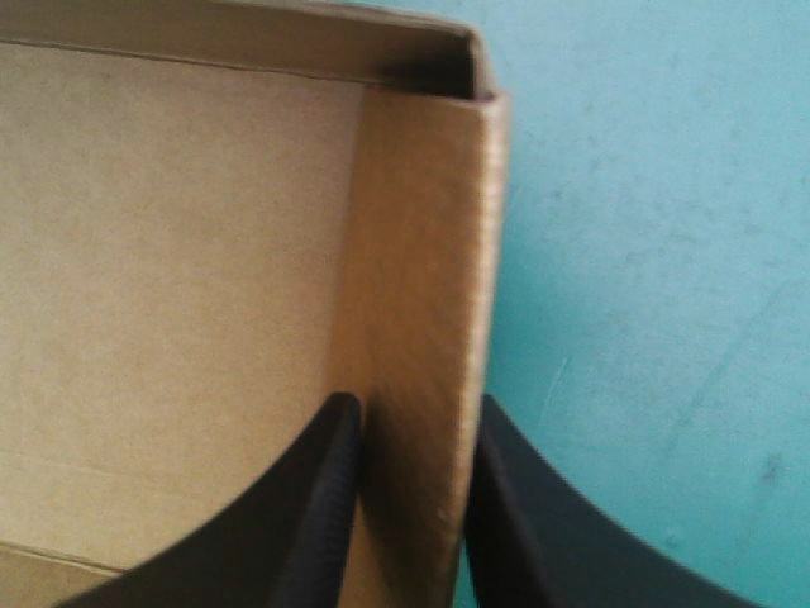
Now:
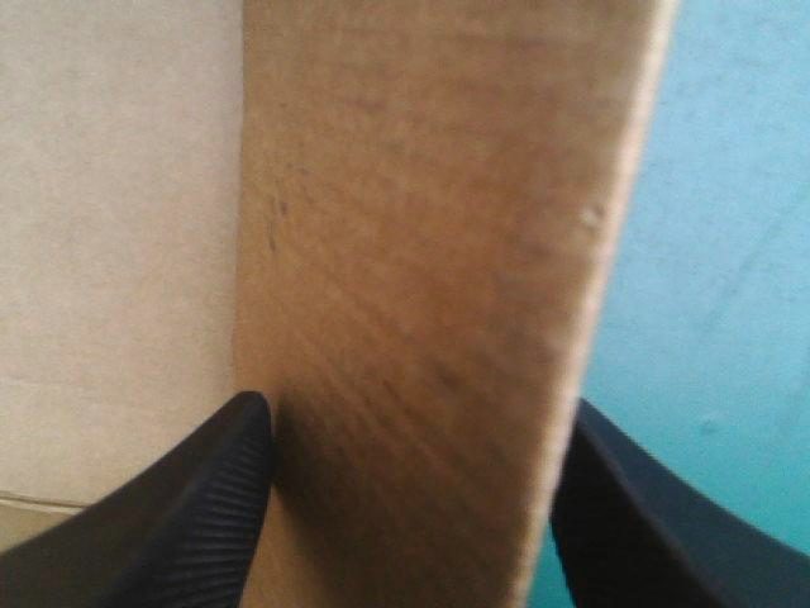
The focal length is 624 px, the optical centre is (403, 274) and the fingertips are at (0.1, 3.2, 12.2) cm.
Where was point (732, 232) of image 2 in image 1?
[681, 373]
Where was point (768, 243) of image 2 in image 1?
[713, 383]
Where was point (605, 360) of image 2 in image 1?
[579, 476]
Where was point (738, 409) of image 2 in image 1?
[698, 526]
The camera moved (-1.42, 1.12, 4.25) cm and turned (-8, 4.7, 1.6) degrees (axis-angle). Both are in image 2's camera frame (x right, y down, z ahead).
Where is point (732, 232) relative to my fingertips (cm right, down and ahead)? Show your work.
Same point in image 1: (681, 373)
Lens distortion: small
Without the rotation = (681, 373) rotated by (8, -4.7, -1.6) degrees = (620, 277)
Shift in x = 620 - 732 = -112 px
Pixels from centre = 620 - 403 = 217 px
Depth = (focal length · move right - pixels from centre · move ahead) / shift = (624 · (-1.42) - 217 · 4.25) / (-112) = (-886.08 - 922.25) / (-112) = -1808.33 / (-112) = 16.1 cm
Right of the camera = (x - centre x) · depth / focal length = (732 - 403) · 16.1 / 624 = 8.5 cm
Down from the camera = (y - centre y) · depth / focal length = (232 - 274) · 16.1 / 624 = -1.1 cm
Offset = (right, down, depth) - fingertips = (8.5, -1.1, 16.1) - (0.1, 3.2, 12.2) = (8.4, -4.3, 3.9) cm
Between the fingers? no
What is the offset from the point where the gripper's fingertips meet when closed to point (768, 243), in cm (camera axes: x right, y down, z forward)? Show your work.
Same point in image 1: (713, 383)
Lens distortion: small
Without the rotation = (713, 383) rotated by (8, -4.7, -1.6) degrees = (650, 285)
Shift in x = 650 - 768 = -118 px
Pixels from centre = 650 - 403 = 247 px
Depth = (focal length · move right - pixels from centre · move ahead) / shift = (624 · (-1.42) - 247 · 4.25) / (-118) = (-886.08 - 1049.75) / (-118) = -1935.83 / (-118) = 16.4 cm
Right of the camera = (x - centre x) · depth / focal length = (768 - 403) · 16.4 / 624 = 9.6 cm
Down from the camera = (y - centre y) · depth / focal length = (243 - 274) · 16.4 / 624 = -0.8 cm
Offset = (right, down, depth) - fingertips = (9.6, -0.8, 16.4) - (0.1, 3.2, 12.2) = (9.5, -4.0, 4.2) cm
Between the fingers? no
